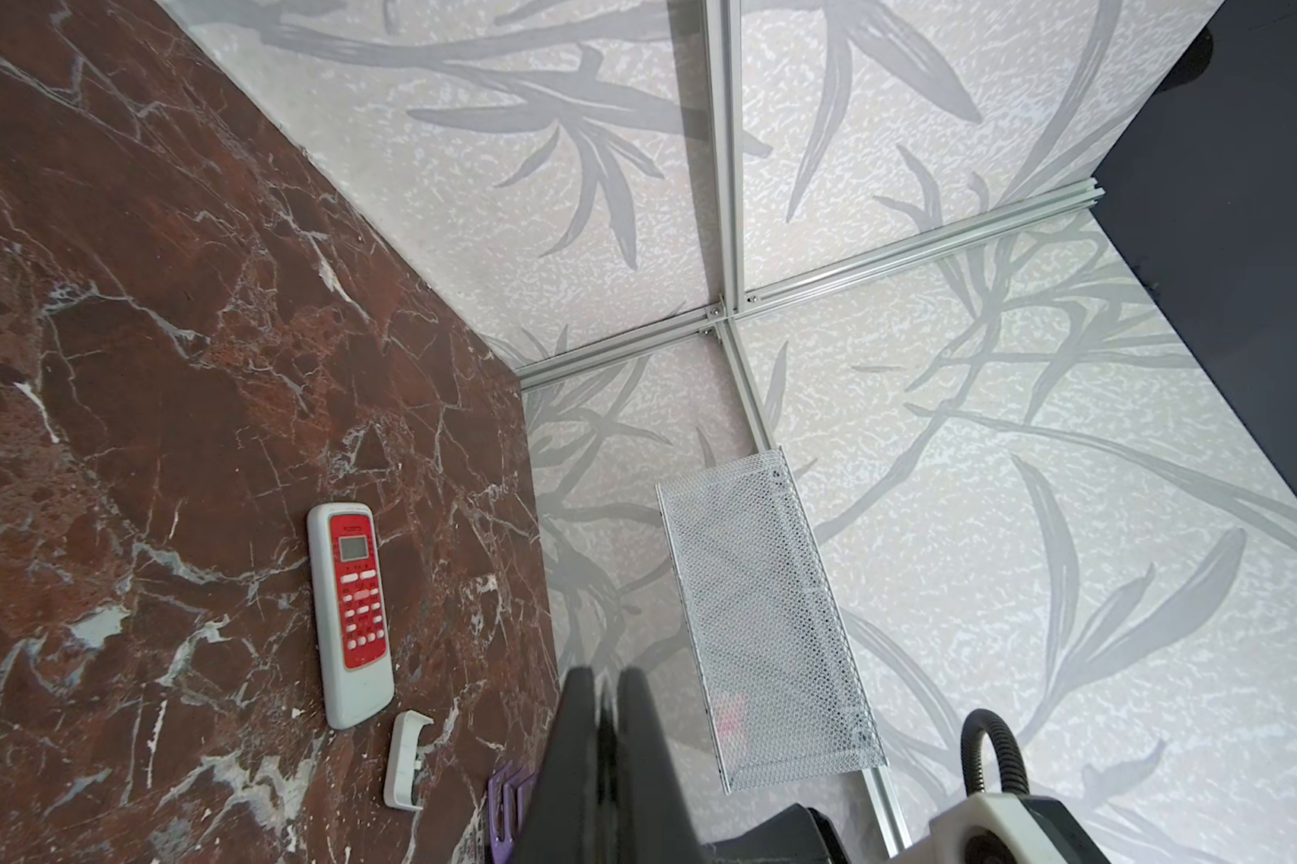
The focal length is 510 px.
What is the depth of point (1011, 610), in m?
0.65
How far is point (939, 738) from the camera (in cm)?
62.5
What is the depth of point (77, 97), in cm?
27.4
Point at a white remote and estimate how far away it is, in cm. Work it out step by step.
Position in the image: (338, 523)
Opposite edges: (316, 618), (385, 610)
Size in the image = sqrt((385 - 316)^2 + (618 - 610)^2) = 69 px
True size: about 4.6 cm
Distance from the camera = focal length * true size / size in the image = 510 * 4.6 / 69 = 34.0 cm
